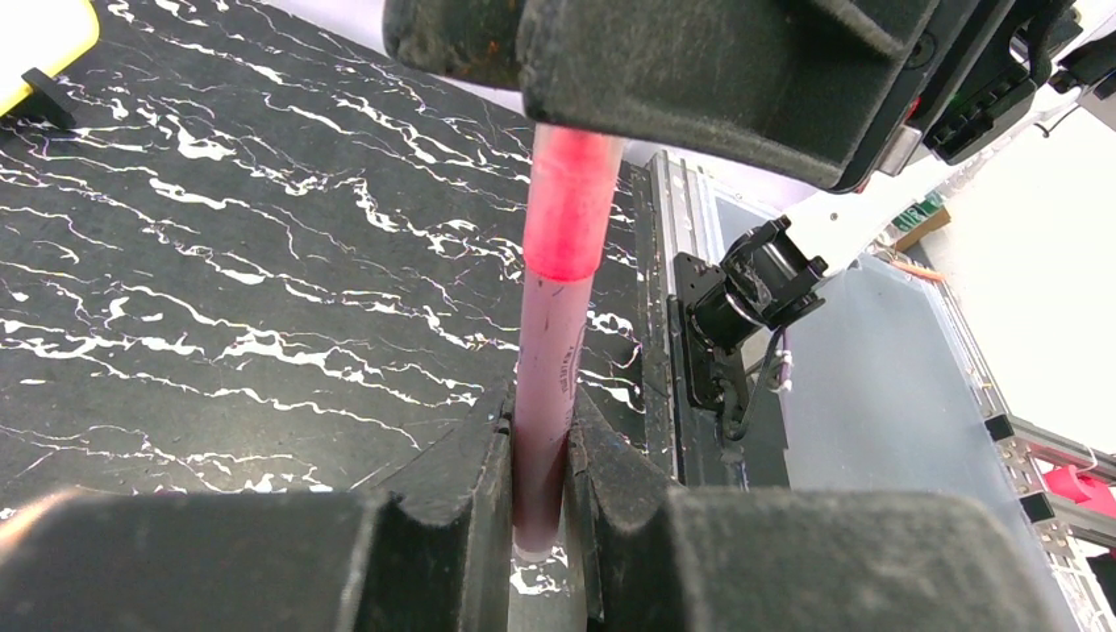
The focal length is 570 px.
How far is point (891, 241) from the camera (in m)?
0.885
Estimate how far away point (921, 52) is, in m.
0.099
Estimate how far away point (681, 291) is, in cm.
61.4
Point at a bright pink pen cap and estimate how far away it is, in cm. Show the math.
Pixel: (574, 198)
Edge pixels: (528, 201), (609, 210)
Apparent size = sqrt((609 - 528)**2 + (210 - 201)**2) = 81 px
Real size ~ 1.1 cm
Distance from the camera = focal length * real size / apparent size = 570 * 1.1 / 81 = 7.7 cm
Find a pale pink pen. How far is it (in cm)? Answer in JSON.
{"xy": [548, 356], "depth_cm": 9.5}
